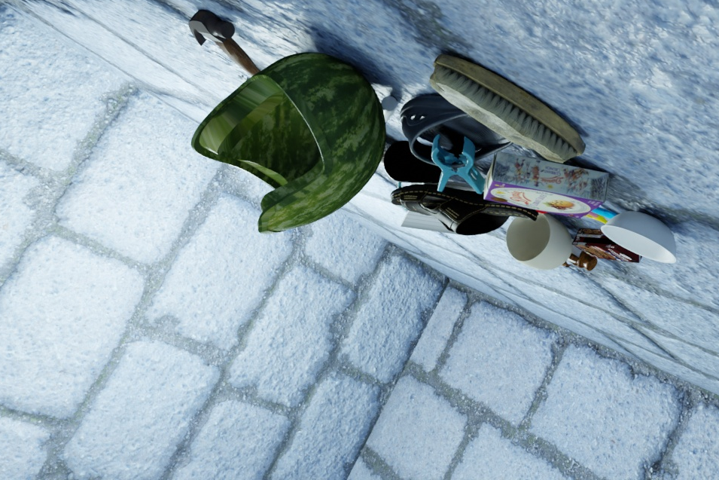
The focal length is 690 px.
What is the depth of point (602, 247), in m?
1.142
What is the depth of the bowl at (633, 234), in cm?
95.7
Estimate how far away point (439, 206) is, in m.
1.298
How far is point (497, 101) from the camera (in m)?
0.748
